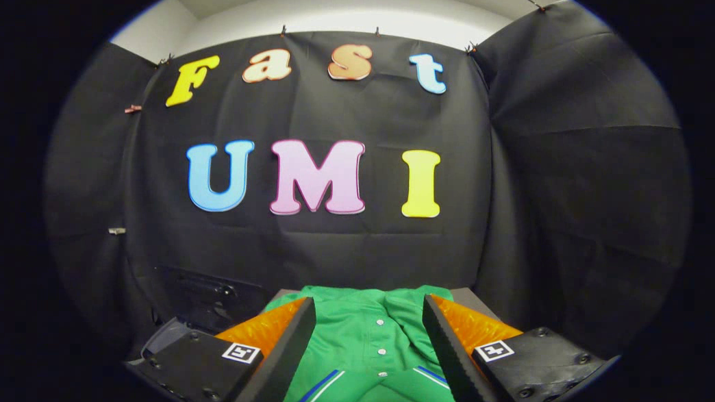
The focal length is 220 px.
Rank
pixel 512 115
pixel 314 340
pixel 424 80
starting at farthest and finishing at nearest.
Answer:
pixel 424 80 → pixel 512 115 → pixel 314 340

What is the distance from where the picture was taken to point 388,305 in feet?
0.955

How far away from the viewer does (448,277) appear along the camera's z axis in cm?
81.4

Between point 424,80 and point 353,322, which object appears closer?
point 353,322

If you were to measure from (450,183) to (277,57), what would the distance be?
1.052 m

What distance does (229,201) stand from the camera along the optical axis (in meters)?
0.785

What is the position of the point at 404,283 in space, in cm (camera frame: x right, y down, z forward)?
(18.3, 37.6, 82.5)

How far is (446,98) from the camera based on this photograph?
33.64 inches

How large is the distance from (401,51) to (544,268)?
1255 mm

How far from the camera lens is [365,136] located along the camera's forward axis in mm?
841

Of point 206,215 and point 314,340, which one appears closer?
point 314,340

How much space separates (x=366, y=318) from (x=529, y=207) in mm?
747

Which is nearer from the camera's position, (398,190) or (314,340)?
(314,340)

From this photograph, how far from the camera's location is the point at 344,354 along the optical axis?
0.653 ft

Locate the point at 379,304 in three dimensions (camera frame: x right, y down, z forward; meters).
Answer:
(0.032, 0.181, 0.308)

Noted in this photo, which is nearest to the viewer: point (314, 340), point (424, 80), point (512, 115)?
point (314, 340)

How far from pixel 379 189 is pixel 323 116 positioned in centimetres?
40.5

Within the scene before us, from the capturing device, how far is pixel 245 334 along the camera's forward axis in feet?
0.276

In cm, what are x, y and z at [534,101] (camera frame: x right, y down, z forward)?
(63.4, -42.8, 54.3)

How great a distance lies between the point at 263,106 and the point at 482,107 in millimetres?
956

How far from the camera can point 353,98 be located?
2.770 feet

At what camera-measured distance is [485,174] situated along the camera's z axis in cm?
81.6

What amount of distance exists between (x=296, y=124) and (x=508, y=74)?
0.928 m
